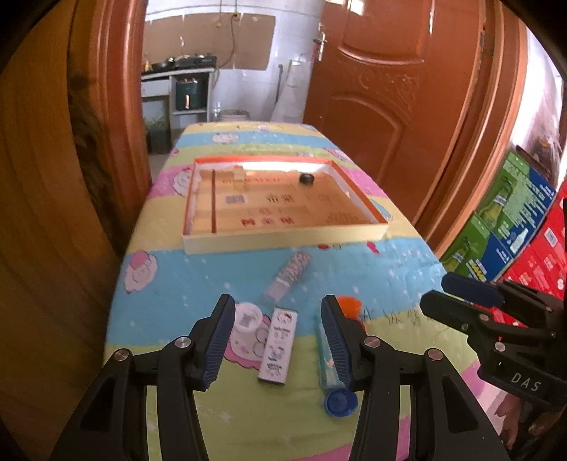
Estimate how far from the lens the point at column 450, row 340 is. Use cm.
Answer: 20.9 cm
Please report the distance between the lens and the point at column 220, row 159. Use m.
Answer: 0.400 m
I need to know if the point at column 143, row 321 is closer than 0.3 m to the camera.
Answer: yes
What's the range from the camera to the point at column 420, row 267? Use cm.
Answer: 30.3 cm
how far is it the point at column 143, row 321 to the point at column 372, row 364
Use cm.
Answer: 21.7 cm
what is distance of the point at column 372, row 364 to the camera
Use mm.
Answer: 66 mm
